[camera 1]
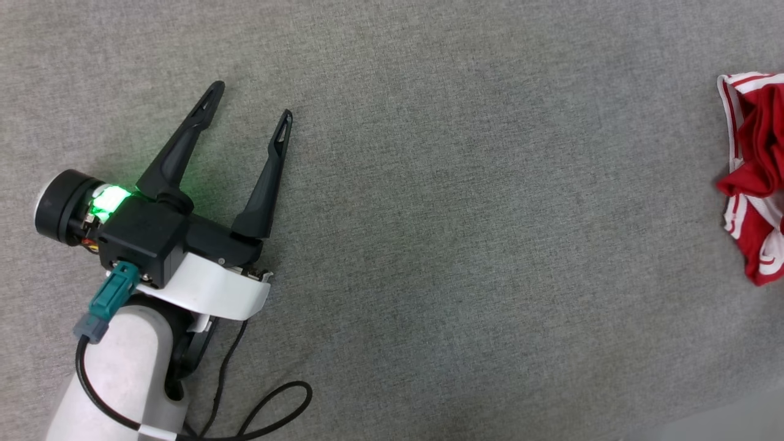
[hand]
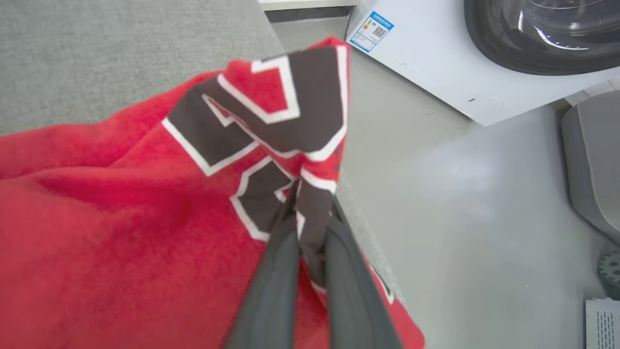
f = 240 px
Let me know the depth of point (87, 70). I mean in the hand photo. 11.1 cm
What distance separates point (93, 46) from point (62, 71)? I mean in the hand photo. 2.0 cm
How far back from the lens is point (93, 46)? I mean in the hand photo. 11.5 cm
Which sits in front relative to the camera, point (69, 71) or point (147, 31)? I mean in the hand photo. Point (69, 71)
